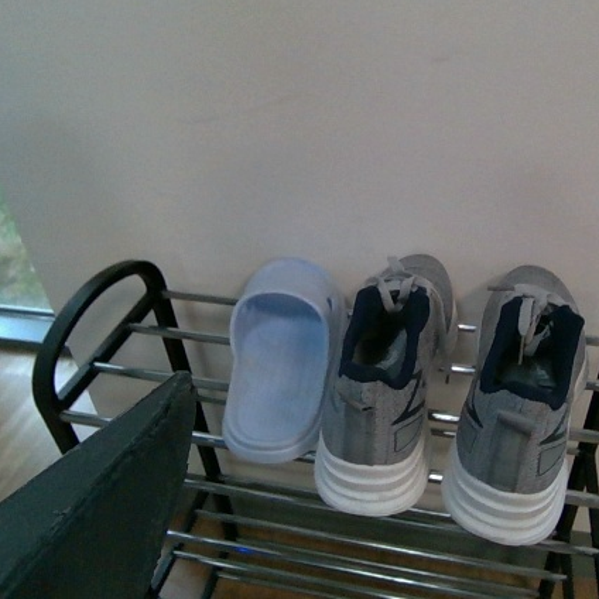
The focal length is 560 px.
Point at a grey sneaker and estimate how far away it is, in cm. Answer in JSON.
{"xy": [506, 472], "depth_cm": 35.6}
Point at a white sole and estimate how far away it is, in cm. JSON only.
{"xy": [503, 517], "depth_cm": 36.3}
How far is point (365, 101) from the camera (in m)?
0.511
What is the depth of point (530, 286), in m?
0.515
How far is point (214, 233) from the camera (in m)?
0.604
